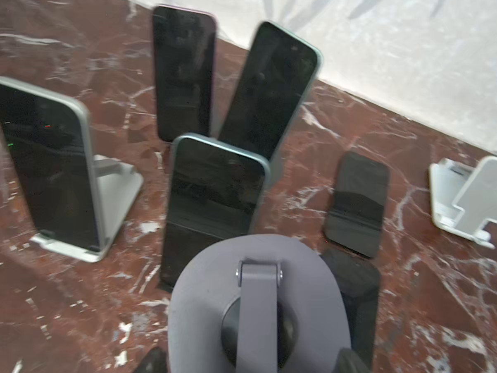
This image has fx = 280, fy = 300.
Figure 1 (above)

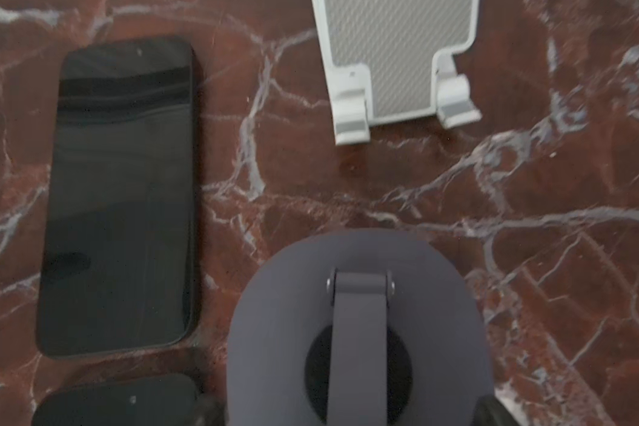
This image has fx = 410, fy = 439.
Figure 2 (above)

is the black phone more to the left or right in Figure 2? left
